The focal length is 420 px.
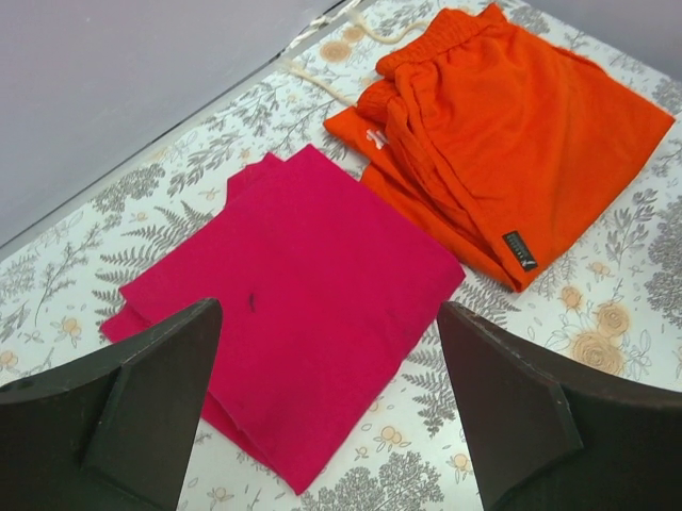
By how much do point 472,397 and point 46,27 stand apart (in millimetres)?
427

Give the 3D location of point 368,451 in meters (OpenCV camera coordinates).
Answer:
(0.028, 0.154, 0.332)

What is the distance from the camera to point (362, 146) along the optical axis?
443 millimetres

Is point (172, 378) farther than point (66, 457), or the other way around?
point (172, 378)

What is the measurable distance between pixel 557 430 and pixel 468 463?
29.6 centimetres

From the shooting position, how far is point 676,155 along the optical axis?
454 mm

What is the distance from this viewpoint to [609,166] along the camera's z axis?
0.423 metres

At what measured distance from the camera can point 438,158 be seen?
16.35 inches

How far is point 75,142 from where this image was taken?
426mm

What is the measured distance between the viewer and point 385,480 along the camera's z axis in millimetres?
324

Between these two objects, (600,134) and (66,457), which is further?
(600,134)

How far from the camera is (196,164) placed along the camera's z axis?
1.500 ft

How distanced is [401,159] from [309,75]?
17.8cm

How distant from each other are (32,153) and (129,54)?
0.135 m

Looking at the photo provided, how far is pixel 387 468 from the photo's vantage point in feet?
1.072

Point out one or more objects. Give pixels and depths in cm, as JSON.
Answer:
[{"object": "folded orange cloth", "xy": [512, 128], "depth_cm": 42.1}, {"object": "folded magenta cloth", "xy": [298, 287], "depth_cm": 37.2}]

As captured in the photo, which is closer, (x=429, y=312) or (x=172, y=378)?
(x=172, y=378)

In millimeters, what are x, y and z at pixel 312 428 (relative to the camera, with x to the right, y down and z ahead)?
(-15, 131, 323)
